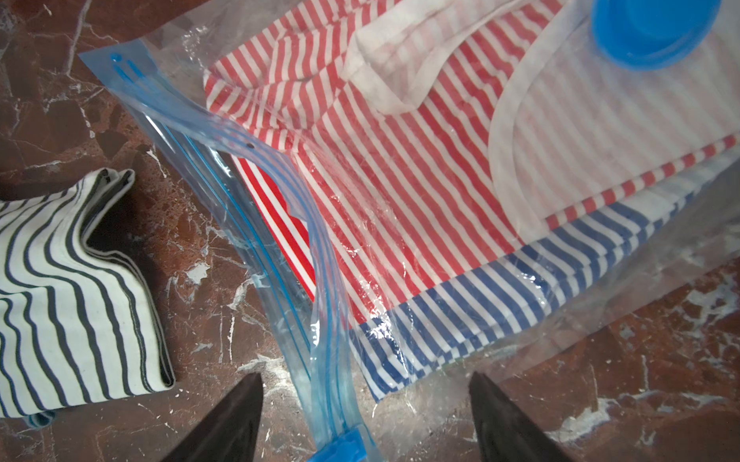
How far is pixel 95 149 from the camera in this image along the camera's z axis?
0.228 meters

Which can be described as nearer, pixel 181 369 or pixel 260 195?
pixel 260 195

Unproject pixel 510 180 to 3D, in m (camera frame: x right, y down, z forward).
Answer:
(0.081, -0.027, 0.155)

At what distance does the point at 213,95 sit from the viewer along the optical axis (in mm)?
172

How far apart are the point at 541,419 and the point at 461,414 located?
0.051 m

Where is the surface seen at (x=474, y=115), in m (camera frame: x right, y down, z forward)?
(0.061, -0.063, 0.158)

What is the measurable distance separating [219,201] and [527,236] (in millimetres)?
219

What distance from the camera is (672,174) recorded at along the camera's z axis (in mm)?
140

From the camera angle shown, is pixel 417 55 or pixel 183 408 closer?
pixel 417 55

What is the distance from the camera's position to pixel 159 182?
0.218 meters

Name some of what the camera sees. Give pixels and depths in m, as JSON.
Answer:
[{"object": "vacuum bag", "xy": [403, 225], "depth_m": 0.169}]

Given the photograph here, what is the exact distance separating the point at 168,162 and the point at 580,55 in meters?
0.292

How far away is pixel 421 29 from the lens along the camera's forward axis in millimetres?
143

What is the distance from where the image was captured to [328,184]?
0.171m

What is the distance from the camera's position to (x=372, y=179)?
17.1cm

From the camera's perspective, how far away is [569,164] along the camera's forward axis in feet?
0.489

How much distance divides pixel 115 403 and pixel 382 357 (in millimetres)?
252

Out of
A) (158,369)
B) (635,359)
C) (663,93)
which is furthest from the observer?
(158,369)
